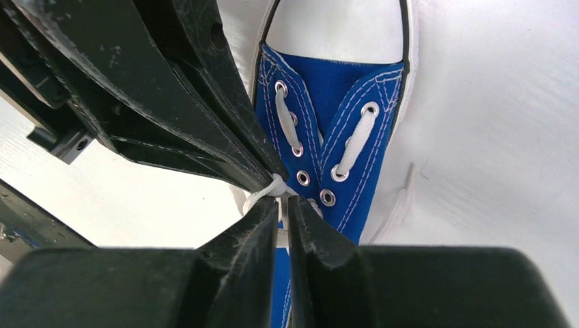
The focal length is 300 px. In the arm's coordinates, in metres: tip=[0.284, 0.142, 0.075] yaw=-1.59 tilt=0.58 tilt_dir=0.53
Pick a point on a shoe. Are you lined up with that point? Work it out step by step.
Shoe: at (336, 70)
Going straight down, the gripper lands at: (282, 198)
Offset right in the picture ≈ 0.019 m
Offset up in the picture ≈ 0.062 m
Picture right, in the arm's axes = (cos(yaw), sin(yaw)) = (cos(-1.59), sin(-1.59)) = (-0.019, -1.000)
Picture up, in the arm's axes = (-sin(yaw), cos(yaw)) = (1.000, -0.019)
Move = offset right × picture right + offset up × picture up = 0.019 × (-0.019, -1.000) + 0.062 × (1.000, -0.019) = (0.062, -0.020) m
Target = tip + move = (0.284, 0.142) + (0.062, -0.020) = (0.346, 0.122) m
Length of the move = √(0.062² + (-0.020)²) = 0.065 m
Lined up (within 0.02 m)? 0.065 ≥ 0.02, so no
